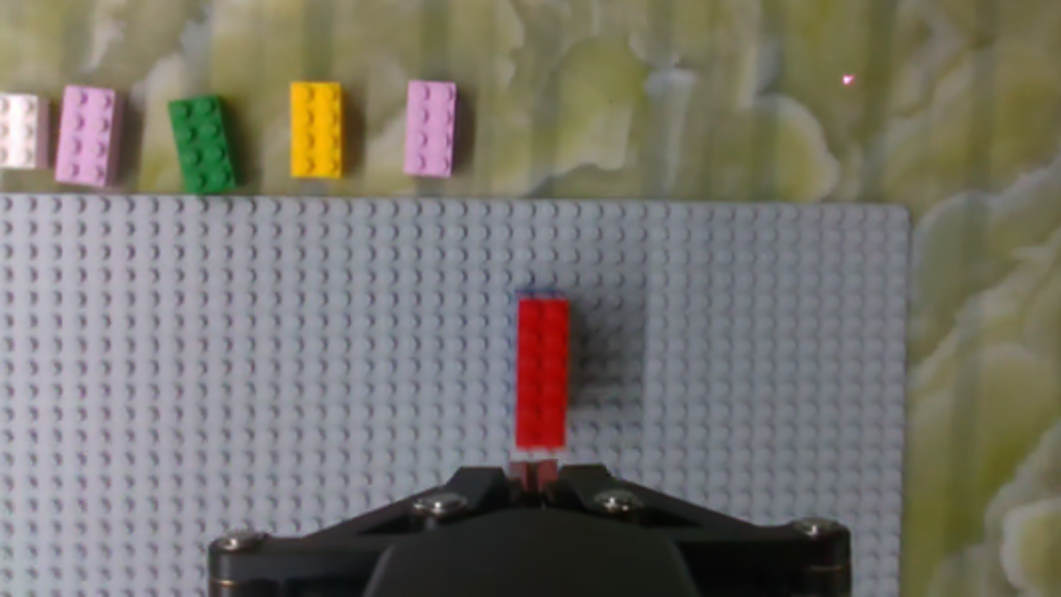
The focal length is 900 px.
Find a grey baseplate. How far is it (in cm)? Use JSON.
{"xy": [203, 365], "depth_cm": 30.8}
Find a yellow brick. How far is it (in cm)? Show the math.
Position in the image: (313, 97)
Opposite edges: (316, 83), (316, 177)
Apparent size = 177 - 83 = 94 px
Actual size ≈ 3.1 cm
Distance from the camera = focal length × actual size / apparent size = 900 × 3.1 / 94 = 29.7 cm
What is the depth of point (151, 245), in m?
0.306
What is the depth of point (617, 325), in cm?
31.9
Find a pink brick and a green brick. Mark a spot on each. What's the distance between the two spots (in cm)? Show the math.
Pink brick: at (91, 105), depth ≈ 29.5 cm
Green brick: at (193, 113), depth ≈ 29.8 cm
Difference in the image plane ≈ 3.2 cm
Depth difference = 29.8 - 29.5 = 0.3 cm
Distance = √(difference in the image plane² + depth difference²) = √(3.2² + 0.3²) = 3.2 cm
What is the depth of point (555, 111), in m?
0.317
